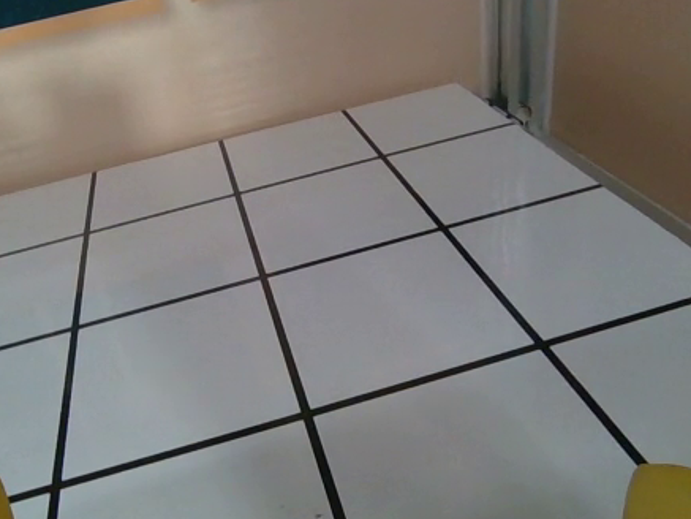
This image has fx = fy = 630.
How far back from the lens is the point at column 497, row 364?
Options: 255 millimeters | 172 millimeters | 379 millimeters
255 millimeters
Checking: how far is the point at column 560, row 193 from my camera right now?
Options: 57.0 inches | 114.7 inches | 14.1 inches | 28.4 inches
14.1 inches
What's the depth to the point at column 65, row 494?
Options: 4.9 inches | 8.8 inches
8.8 inches
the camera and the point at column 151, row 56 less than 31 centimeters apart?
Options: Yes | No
No
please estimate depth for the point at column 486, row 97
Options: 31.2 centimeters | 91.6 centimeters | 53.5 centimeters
53.5 centimeters
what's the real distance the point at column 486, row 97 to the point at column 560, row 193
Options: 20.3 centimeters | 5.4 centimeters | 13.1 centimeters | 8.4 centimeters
20.3 centimeters
